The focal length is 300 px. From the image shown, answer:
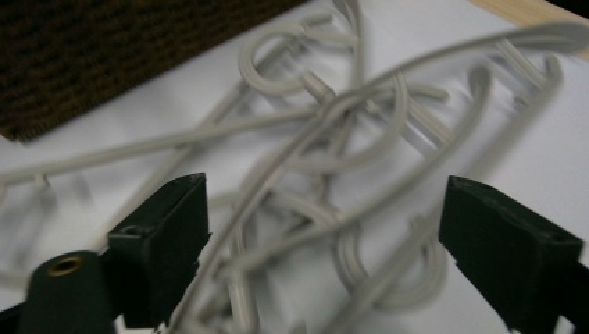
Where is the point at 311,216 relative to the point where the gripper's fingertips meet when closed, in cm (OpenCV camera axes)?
(0.2, 2.5, 8.0)

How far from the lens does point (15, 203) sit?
218 millimetres

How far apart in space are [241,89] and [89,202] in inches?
5.43

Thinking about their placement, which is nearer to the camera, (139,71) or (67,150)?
(67,150)

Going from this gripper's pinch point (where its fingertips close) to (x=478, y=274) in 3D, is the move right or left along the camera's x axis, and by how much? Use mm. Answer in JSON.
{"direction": "right", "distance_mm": 40}

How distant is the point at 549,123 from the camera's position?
23.0 cm

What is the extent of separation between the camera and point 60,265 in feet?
0.202

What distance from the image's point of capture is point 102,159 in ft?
0.766

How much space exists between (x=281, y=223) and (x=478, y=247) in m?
0.133

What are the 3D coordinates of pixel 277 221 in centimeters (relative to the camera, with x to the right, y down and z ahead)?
(-1.1, 3.6, 20.0)

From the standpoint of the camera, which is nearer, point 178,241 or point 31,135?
point 178,241

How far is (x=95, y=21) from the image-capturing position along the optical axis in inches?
8.57

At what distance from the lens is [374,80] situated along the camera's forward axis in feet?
0.825

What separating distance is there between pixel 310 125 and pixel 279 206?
64 millimetres

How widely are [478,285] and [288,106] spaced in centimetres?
19.7

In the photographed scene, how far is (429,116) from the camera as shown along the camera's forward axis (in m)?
0.237

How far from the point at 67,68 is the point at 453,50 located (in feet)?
1.058

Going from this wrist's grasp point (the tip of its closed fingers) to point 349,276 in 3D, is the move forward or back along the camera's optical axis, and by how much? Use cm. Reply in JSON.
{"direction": "forward", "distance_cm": 6.6}

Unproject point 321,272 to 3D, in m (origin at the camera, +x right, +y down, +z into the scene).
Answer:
(0.017, 0.063, 0.182)

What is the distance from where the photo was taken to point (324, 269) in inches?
7.22

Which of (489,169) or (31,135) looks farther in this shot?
(31,135)

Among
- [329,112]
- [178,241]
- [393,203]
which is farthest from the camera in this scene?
[329,112]

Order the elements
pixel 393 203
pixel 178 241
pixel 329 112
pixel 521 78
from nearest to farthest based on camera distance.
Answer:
1. pixel 178 241
2. pixel 393 203
3. pixel 329 112
4. pixel 521 78

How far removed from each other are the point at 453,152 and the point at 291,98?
13.3 cm

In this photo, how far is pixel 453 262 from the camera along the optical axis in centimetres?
18.1

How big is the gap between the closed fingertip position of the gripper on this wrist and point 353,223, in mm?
90

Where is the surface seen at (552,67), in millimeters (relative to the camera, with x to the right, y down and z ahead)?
(223, -86, 259)
